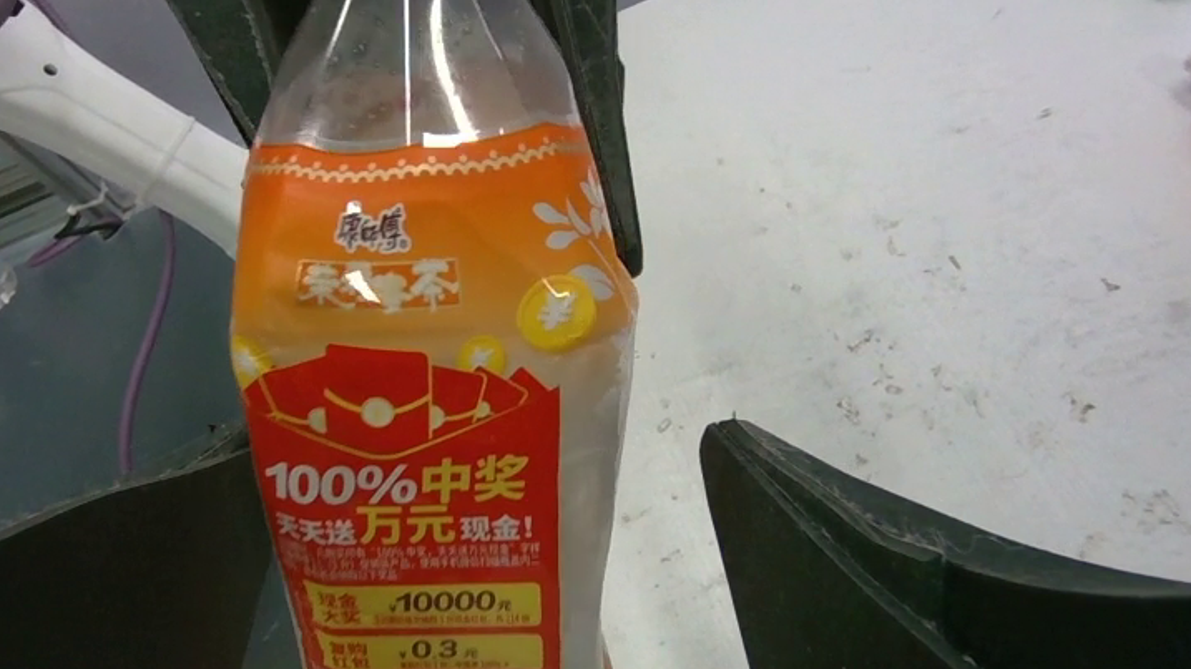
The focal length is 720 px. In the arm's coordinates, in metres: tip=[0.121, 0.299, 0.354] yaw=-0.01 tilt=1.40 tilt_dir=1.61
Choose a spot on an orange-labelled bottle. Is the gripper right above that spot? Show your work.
Orange-labelled bottle: at (434, 309)
Where the gripper would land: (651, 641)
Error right in the image ≈ 0.008 m, ignoring height (the point only appears left of the landing spot because of the viewpoint)
Error up in the image ≈ -0.006 m, ignoring height (the point only appears above the landing spot because of the viewpoint)
Image right, in the arm's axes = (cos(yaw), sin(yaw)) = (cos(-0.01), sin(-0.01)) = (1.000, -0.010)
Image up, in the arm's axes = (-sin(yaw), cos(yaw)) = (0.010, 1.000)
Move = error right × image right + error up × image up = 0.008 × (1.000, -0.010) + (-0.006) × (0.010, 1.000) = (0.008, -0.006) m
Goal = tip + move = (0.121, 0.299) + (0.008, -0.006) = (0.129, 0.293) m
Length of the move = √(0.008² + (-0.006)²) = 0.010 m
Lined up (within 0.02 m)? 0.010 < 0.02, so yes
